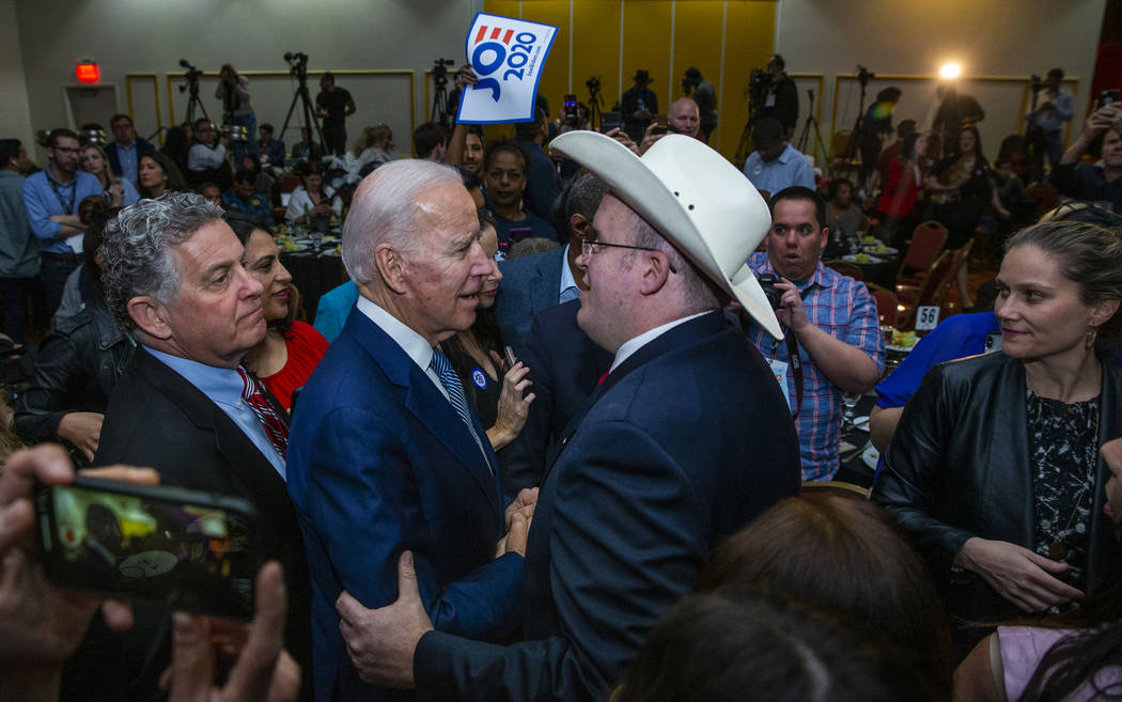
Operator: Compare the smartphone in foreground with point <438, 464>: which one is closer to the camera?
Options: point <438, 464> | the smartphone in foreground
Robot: the smartphone in foreground
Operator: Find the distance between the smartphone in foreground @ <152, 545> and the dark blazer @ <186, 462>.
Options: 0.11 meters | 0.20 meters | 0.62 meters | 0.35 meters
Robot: 0.62 meters
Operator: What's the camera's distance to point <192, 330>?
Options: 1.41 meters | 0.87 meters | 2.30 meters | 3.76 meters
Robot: 1.41 meters
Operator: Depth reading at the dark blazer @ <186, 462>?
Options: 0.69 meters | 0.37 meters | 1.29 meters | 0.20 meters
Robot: 1.29 meters
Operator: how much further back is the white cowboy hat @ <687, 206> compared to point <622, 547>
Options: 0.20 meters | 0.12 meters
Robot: 0.20 meters
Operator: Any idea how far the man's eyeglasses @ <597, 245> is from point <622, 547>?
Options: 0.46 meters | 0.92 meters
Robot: 0.46 meters
